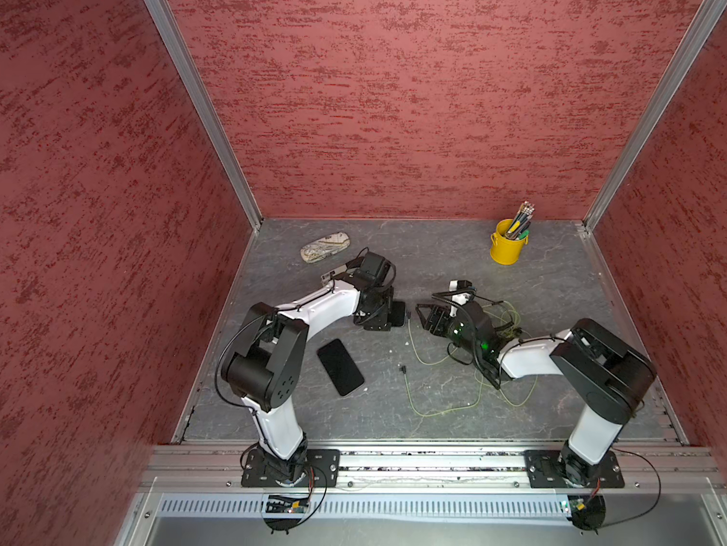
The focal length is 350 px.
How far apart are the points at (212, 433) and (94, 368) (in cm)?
29.8
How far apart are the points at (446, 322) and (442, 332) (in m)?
0.03
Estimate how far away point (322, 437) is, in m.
0.80
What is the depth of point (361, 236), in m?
1.20
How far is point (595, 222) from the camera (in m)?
1.25
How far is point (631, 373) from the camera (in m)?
0.50
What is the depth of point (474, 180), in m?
1.13
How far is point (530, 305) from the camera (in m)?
1.03
